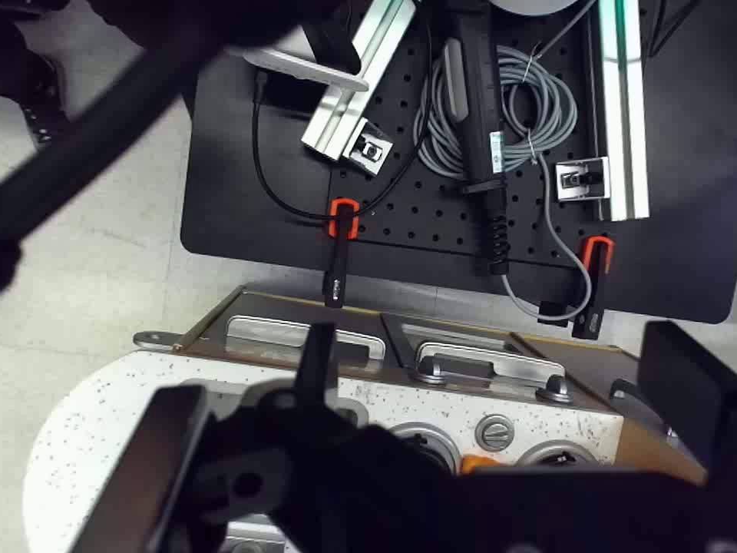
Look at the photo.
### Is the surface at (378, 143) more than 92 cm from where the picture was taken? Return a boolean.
false

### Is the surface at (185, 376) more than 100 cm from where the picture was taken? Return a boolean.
false

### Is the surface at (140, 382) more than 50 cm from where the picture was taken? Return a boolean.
true

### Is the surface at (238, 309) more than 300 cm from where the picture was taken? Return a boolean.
false

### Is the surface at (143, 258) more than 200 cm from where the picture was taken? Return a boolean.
false

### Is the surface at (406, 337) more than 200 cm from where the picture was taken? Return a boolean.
false

